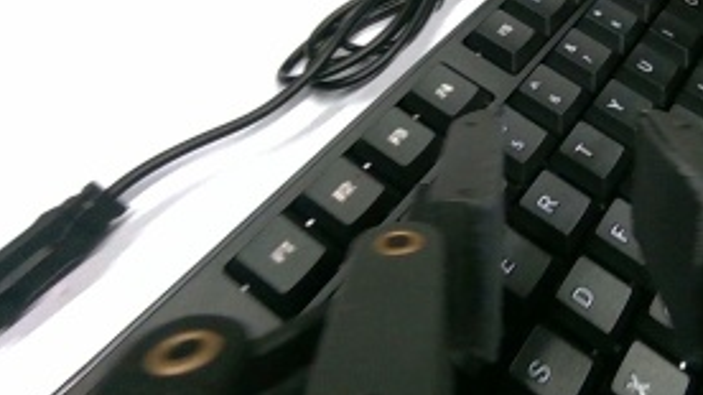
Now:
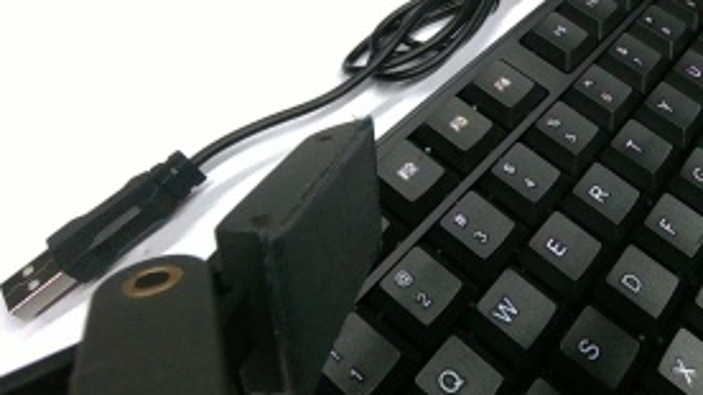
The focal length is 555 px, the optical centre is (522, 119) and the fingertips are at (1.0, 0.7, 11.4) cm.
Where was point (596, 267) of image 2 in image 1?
[546, 282]
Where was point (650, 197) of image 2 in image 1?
[602, 203]
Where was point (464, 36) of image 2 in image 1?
[406, 38]
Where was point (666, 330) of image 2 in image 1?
[619, 341]
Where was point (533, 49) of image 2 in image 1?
[478, 50]
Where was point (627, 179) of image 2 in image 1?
[578, 186]
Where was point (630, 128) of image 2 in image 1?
[579, 131]
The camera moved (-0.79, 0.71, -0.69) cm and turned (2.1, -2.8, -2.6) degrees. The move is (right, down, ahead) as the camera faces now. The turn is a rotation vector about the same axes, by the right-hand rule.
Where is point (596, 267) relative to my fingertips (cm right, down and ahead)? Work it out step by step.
Same point in image 1: (546, 282)
Lens distortion: small
With the camera's turn undone = (546, 282) rotated by (-2.1, 2.8, 2.6) degrees = (566, 306)
Disparity in y = 306 - 267 = 39 px
Pixels from centre = 306 - 119 = 187 px
Depth = (focal length · move down - pixels from centre · move ahead) / disparity = (555 · 0.71 - 187 · (-0.69)) / 39 = (394.05 - (-129.03)) / 39 = 523.08 / 39 = 13.4 cm
Right of the camera = (x - centre x) · depth / focal length = (596 - 522) · 13.4 / 555 = 1.8 cm
Down from the camera = (y - centre y) · depth / focal length = (267 - 119) · 13.4 / 555 = 3.6 cm
Offset = (right, down, depth) - fingertips = (1.8, 3.6, 13.4) - (1.0, 0.7, 11.4) = (0.8, 2.9, 2.0) cm
Between the fingers? no
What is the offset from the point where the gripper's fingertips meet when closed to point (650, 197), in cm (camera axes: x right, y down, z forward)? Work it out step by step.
Same point in image 1: (602, 203)
Lens distortion: small
With the camera's turn undone = (602, 203) rotated by (-2.1, 2.8, 2.6) degrees = (626, 229)
Disparity in y = 229 - 197 = 32 px
Pixels from centre = 229 - 119 = 110 px
Depth = (focal length · move down - pixels from centre · move ahead) / disparity = (555 · 0.71 - 110 · (-0.69)) / 32 = (394.05 - (-75.9)) / 32 = 469.95 / 32 = 14.7 cm
Right of the camera = (x - centre x) · depth / focal length = (650 - 522) · 14.7 / 555 = 3.4 cm
Down from the camera = (y - centre y) · depth / focal length = (197 - 119) · 14.7 / 555 = 2.1 cm
Offset = (right, down, depth) - fingertips = (3.4, 2.1, 14.7) - (1.0, 0.7, 11.4) = (2.4, 1.4, 3.3) cm
Between the fingers? no
